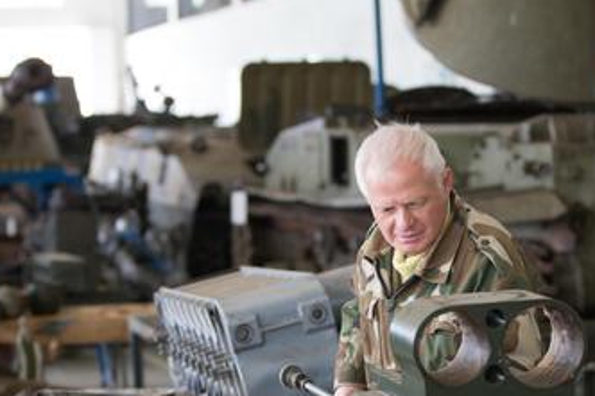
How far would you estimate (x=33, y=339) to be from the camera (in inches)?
293

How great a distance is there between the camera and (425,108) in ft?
28.6

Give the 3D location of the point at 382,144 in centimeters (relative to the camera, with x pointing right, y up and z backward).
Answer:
(17, 11, -336)

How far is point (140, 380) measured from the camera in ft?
26.9

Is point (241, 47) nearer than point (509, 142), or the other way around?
point (509, 142)

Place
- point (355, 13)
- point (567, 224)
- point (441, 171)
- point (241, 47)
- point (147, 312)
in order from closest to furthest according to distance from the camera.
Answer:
1. point (441, 171)
2. point (567, 224)
3. point (147, 312)
4. point (355, 13)
5. point (241, 47)

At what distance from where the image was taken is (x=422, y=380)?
8.55 feet

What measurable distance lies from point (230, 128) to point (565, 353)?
987 cm

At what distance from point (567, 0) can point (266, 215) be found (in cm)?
232

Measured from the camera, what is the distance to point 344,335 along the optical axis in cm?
373

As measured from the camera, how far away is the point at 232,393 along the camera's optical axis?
4.86 m

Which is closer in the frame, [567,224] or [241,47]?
[567,224]

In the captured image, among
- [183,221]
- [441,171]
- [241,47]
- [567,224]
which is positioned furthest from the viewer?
[241,47]

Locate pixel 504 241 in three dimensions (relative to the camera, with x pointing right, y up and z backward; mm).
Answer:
(432, -90, -3454)

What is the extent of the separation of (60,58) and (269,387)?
2759cm

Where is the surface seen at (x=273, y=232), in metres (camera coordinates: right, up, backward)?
(-0.14, -0.20, -9.72)

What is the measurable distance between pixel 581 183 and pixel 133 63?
81.9 ft

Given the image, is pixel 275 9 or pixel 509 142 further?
pixel 275 9

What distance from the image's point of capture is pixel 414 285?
3451mm

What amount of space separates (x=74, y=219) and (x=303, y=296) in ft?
23.4

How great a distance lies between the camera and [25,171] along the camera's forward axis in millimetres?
13704

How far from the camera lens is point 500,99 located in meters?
9.04

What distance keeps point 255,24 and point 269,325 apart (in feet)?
68.0
